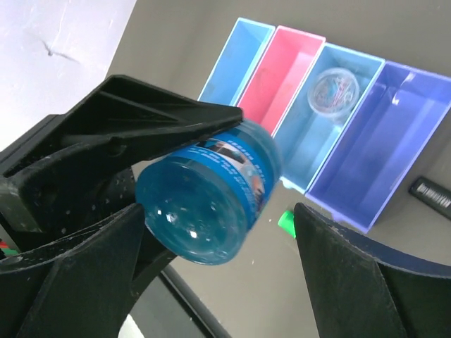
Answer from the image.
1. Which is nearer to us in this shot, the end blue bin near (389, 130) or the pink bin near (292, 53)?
the end blue bin
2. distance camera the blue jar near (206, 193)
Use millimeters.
124 millimeters
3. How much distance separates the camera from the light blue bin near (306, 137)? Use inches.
15.7 inches
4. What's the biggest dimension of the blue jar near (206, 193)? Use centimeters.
8.0 centimeters
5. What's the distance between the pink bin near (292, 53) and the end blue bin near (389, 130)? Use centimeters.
17.6 centimeters
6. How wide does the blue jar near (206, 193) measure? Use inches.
2.1 inches
